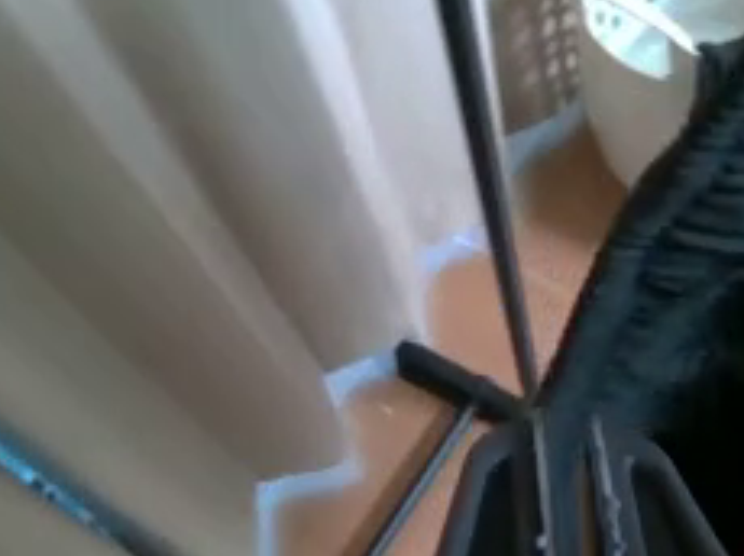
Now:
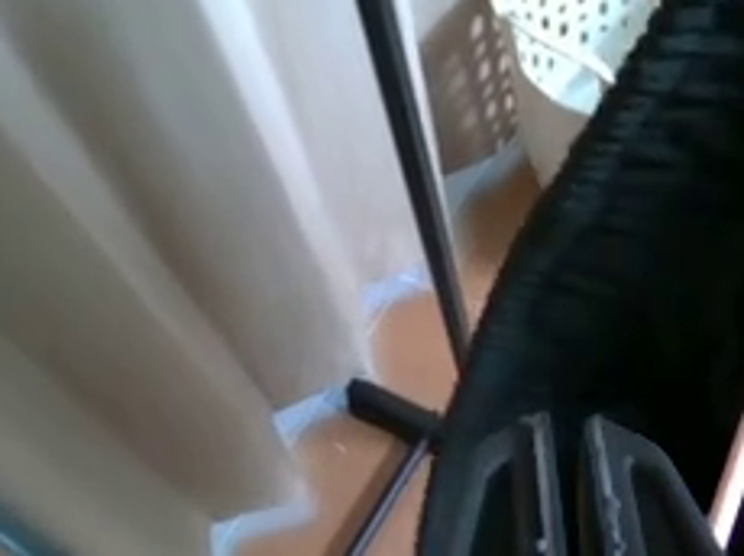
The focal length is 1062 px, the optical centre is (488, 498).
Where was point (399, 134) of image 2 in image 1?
[462, 90]
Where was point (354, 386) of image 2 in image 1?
[403, 348]
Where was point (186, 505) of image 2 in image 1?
[233, 464]
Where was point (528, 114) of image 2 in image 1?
[591, 74]
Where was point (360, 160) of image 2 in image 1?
[419, 117]
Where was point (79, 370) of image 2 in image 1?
[130, 324]
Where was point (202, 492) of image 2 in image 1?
[249, 452]
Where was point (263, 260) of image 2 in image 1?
[317, 217]
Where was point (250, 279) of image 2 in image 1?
[304, 236]
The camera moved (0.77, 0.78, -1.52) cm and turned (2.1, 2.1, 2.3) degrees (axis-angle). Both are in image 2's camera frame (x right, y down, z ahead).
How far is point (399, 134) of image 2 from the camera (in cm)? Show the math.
Same point in image 1: (462, 90)
Lens distortion: small
Corrected for the turn = (462, 90) rotated by (-2.1, -2.1, -2.3) degrees = (408, 135)
Shift in x = 408 - 399 = 9 px, too small to triangulate
Estimated depth ≈ 72.8 cm
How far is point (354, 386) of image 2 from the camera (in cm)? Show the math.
Same point in image 1: (403, 348)
Lens distortion: small
Corrected for the turn = (403, 348) rotated by (-2.1, -2.1, -2.3) degrees = (359, 391)
Shift in x = 359 - 354 = 5 px, too small to triangulate
Estimated depth ≈ 134.0 cm
